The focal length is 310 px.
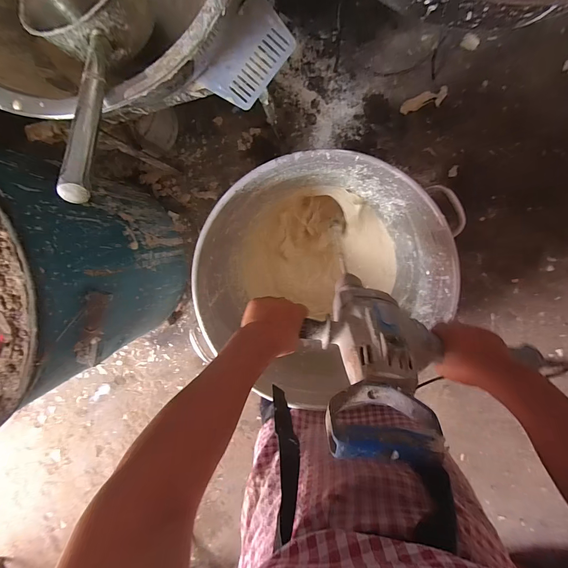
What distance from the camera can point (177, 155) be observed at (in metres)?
1.083

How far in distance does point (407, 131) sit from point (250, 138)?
1.738ft

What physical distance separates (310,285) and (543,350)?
0.903 meters

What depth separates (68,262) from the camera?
0.559 meters

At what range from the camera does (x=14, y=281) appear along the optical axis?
49.2 centimetres

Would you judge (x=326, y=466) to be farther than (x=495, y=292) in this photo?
No

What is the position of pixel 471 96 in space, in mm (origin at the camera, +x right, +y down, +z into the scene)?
(621, -621, 1015)

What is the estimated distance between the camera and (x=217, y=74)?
1.823ft

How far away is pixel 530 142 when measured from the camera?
101.5 centimetres

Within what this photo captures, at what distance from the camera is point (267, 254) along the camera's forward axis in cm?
107.4

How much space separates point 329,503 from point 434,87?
120.0cm

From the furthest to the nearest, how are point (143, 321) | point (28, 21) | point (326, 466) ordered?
point (143, 321)
point (28, 21)
point (326, 466)

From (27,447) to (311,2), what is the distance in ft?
6.847

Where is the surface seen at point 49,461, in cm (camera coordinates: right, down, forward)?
(-101.8, 77.4, 133.1)

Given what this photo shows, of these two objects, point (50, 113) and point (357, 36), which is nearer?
point (50, 113)

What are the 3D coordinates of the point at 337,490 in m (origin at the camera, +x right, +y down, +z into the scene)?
(0.059, 0.227, 0.336)

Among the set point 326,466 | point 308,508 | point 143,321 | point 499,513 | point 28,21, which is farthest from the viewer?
point 499,513

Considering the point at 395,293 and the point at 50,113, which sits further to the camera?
the point at 395,293

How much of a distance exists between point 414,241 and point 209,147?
30.07 inches

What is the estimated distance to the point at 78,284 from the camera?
1.907 feet

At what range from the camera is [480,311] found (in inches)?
43.86

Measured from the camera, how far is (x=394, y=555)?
22.0cm

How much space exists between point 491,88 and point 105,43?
3.717ft
